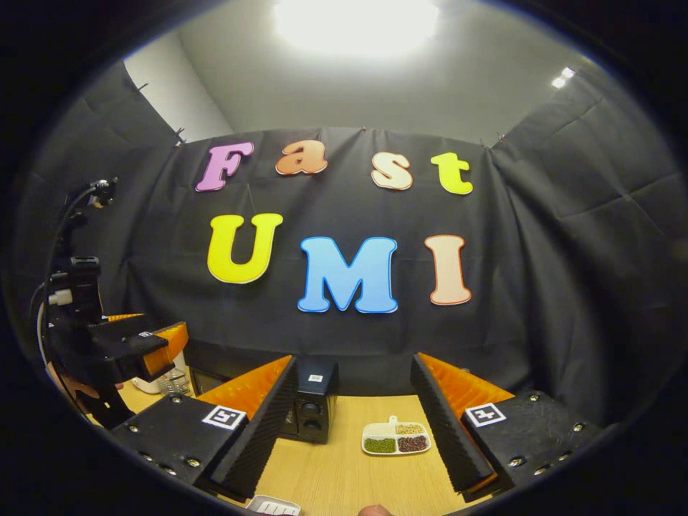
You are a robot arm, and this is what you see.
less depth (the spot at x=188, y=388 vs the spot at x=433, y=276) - the spot at x=188, y=388
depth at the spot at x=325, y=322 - 74.1 cm
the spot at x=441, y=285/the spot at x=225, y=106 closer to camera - the spot at x=441, y=285
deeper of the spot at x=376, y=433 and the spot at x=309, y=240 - the spot at x=309, y=240
